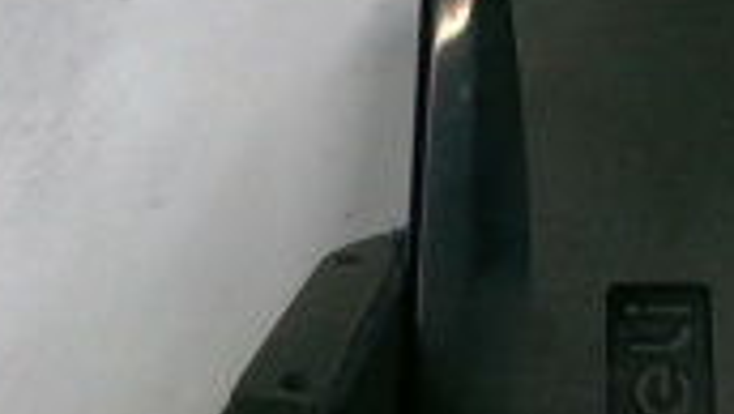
What distance separates the surface at (556, 10) from the camera?
Answer: approx. 87 mm
Distance of the surface at (134, 91) relative to the surface at (531, 134)?
Answer: approx. 90 mm
How much distance separates the camera from the surface at (531, 134)?
Answer: approx. 85 mm
Pick the farther one: the surface at (433, 215) or the surface at (360, 185).
Answer: the surface at (360, 185)
What is the depth value of the surface at (403, 241)?
Answer: approx. 96 mm
In three-dimensional space, how far apart are the surface at (403, 241) and the surface at (556, 10)?
Answer: approx. 28 mm
The surface at (719, 125) and the surface at (134, 91): how much farther off is the second one?
Answer: approx. 77 mm
